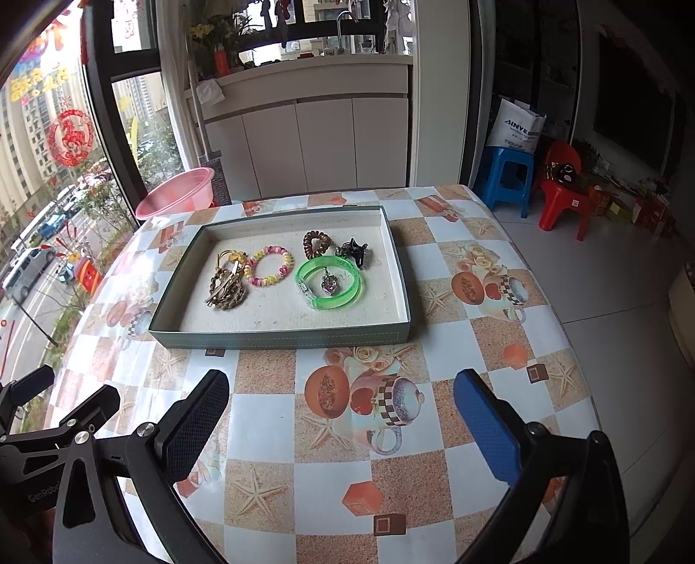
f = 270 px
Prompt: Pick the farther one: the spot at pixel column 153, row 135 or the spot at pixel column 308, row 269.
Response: The spot at pixel column 153, row 135

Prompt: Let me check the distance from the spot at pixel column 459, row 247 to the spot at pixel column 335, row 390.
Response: 25.9 cm

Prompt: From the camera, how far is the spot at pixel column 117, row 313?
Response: 30.8 cm

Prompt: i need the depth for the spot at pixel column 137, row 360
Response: 26.2 cm

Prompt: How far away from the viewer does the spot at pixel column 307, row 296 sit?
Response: 30.0 cm

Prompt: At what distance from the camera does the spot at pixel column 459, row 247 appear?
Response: 34.9 cm

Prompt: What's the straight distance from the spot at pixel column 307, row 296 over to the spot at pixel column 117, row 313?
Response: 31.0 cm

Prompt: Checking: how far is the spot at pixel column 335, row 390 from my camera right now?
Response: 23.6 cm

